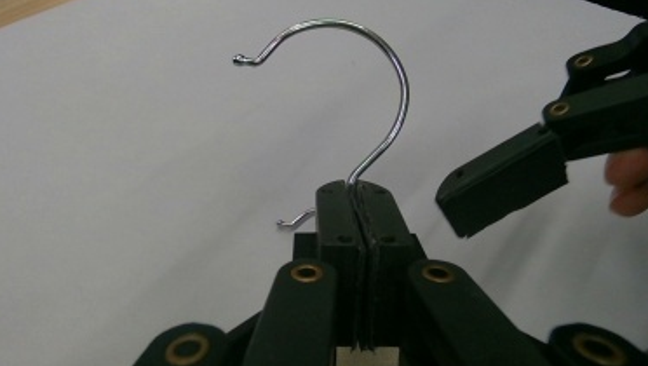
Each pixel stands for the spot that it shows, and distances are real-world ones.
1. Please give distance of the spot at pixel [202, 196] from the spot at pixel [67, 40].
0.185 m
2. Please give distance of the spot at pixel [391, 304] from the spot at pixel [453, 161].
0.168 m
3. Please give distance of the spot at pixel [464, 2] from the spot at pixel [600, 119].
0.258 m
